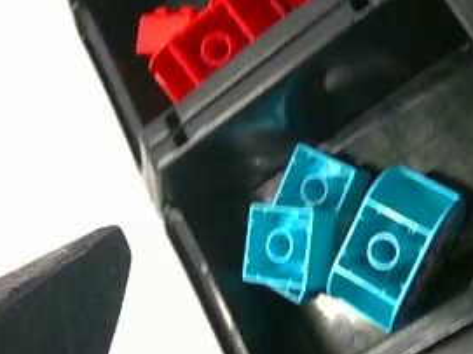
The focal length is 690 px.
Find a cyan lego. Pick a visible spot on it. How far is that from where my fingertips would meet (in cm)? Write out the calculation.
Where the fingertips would meet: pixel (316, 247), depth ≈ 14.9 cm
Cyan lego: pixel (409, 217), depth ≈ 27.3 cm
Ahead = object depth - fingertip depth = 27.3 - 14.9 = 12.4 cm
Right of the fingertips ≈ 3.3 cm
Down from the fingertips ≈ 0.3 cm
Straight-line distance = √(ahead² + right² + down²) = √(12.4² + 3.3² + 0.3²) = 12.8 cm
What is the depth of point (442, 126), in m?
0.306
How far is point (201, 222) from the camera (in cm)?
31.4
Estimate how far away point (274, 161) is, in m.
0.321
